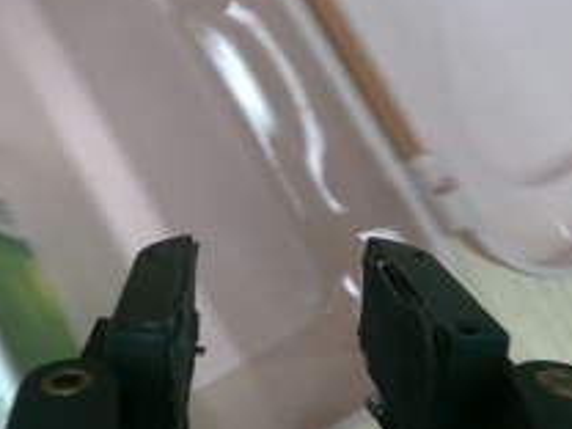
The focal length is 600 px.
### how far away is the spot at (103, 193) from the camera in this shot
0.257 m

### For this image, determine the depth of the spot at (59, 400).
0.063 m

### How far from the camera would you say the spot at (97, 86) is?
0.262 m

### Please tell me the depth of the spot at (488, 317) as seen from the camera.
0.079 m

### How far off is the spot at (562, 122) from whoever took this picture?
0.185 m

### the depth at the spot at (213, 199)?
0.263 m

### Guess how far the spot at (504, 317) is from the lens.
0.273 m

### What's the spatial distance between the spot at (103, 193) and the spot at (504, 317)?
0.185 m

